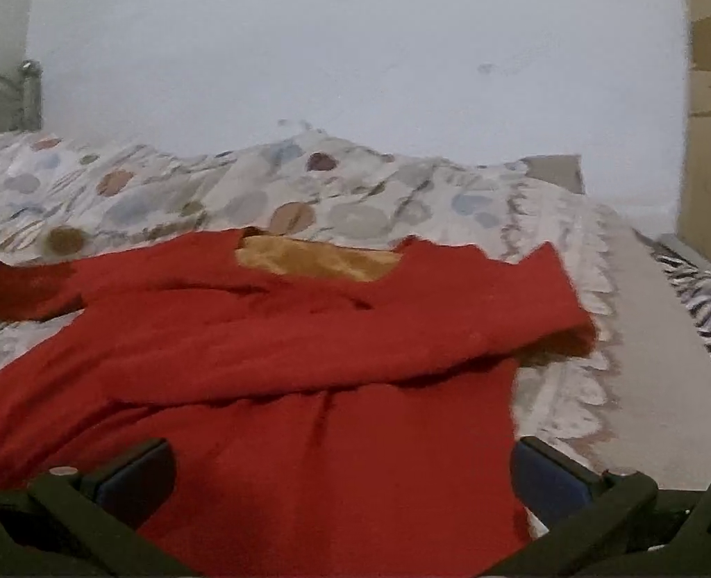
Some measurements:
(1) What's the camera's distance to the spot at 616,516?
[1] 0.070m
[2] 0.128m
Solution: 1
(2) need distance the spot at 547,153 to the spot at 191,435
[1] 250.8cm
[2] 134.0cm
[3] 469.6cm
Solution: 2
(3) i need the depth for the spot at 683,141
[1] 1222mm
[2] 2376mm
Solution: 1
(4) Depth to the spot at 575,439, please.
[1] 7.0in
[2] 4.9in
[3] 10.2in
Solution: 3
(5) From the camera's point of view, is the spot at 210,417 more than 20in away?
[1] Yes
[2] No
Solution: 2
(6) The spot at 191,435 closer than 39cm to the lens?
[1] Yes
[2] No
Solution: 1
